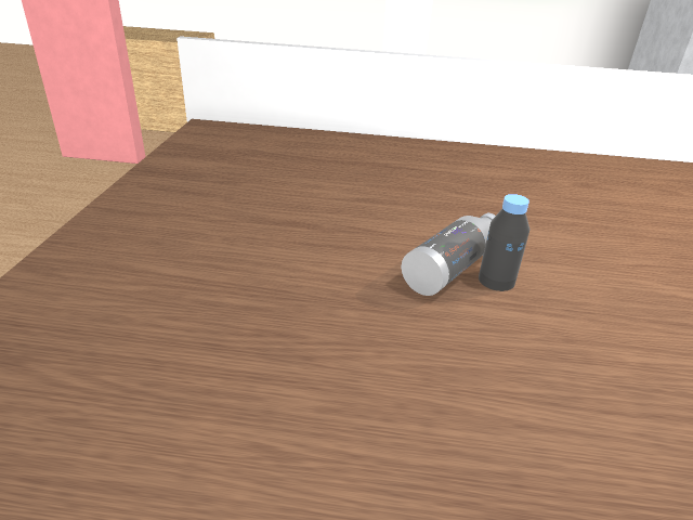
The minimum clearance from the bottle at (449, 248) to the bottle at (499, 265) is 0.6 cm.
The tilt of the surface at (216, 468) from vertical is 90°.
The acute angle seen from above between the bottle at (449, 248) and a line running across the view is 50°.
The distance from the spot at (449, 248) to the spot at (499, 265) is 7.0 cm.
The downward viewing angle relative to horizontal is 33°.
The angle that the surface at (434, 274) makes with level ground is 90°.
